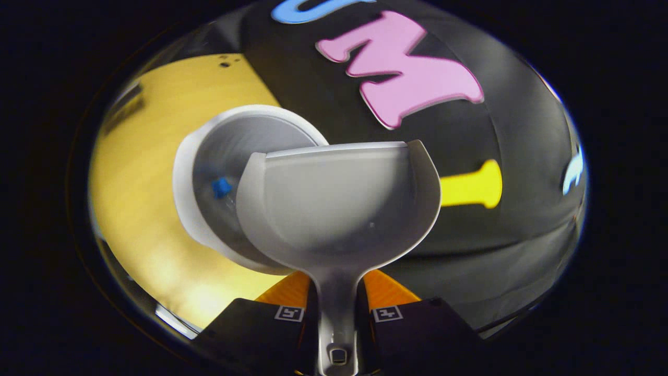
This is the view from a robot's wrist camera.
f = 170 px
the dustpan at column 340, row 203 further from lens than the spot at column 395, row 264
Nope.
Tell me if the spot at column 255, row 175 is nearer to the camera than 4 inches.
Nope.
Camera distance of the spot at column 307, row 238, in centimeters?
Around 16.0 centimeters.
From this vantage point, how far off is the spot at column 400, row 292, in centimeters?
Around 8.4 centimeters.
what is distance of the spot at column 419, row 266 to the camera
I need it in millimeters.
Around 559 millimeters.
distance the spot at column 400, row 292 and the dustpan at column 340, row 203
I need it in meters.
Around 0.109 meters.
